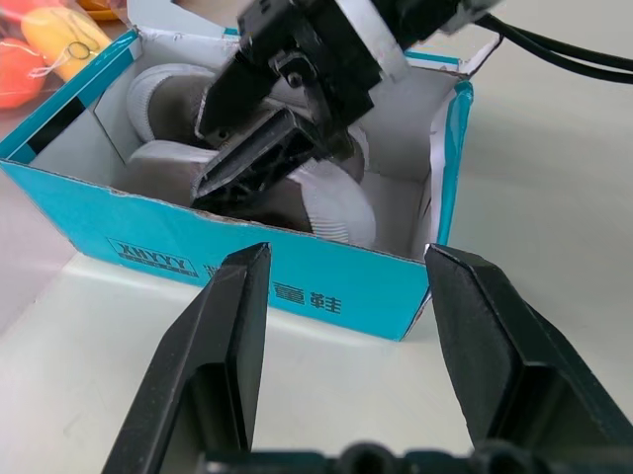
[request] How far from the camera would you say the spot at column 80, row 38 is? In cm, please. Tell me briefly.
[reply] 32.2 centimeters or so.
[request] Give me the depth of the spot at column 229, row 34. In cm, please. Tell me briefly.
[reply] Somewhere near 23.5 centimeters.
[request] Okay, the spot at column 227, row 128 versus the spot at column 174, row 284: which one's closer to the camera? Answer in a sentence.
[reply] The spot at column 227, row 128 sits closer.
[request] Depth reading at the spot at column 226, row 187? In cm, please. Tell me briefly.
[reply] About 17.8 centimeters from the camera.
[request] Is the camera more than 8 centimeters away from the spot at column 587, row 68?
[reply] Yes.
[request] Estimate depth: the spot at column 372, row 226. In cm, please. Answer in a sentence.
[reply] It's 19.4 centimeters away.
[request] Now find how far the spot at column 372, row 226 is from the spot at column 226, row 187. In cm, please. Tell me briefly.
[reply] Roughly 7.3 centimeters.
